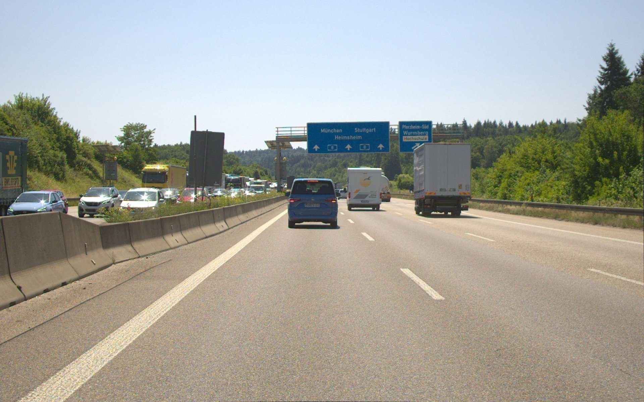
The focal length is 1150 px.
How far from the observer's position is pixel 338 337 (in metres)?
11.8

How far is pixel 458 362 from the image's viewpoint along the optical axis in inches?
405

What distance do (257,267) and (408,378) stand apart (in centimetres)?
1272

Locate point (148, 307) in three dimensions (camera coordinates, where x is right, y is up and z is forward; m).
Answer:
(-2.20, -1.40, 14.68)

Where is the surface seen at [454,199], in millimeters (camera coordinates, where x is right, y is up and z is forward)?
(7181, -135, 61268)

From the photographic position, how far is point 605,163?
6970 centimetres

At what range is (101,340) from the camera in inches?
455

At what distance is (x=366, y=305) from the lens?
1517 centimetres

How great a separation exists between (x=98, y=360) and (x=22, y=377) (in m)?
1.03

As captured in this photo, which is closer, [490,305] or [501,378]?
[501,378]

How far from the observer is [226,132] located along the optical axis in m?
42.8

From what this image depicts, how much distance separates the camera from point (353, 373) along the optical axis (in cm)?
955

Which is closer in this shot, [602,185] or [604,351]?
[604,351]

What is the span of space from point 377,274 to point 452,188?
136ft

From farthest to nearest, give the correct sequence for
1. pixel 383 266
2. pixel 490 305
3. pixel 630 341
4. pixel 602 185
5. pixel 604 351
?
pixel 602 185
pixel 383 266
pixel 490 305
pixel 630 341
pixel 604 351

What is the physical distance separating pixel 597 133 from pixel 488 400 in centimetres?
6476

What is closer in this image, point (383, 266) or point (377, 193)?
point (383, 266)

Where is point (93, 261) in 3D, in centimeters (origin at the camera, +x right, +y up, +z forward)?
(-394, -112, 1996)

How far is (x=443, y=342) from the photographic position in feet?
37.9

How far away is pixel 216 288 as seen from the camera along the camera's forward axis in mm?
17353

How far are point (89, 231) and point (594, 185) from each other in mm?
55632

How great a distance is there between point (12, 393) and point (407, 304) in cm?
763

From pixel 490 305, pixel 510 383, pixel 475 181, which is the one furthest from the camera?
pixel 475 181
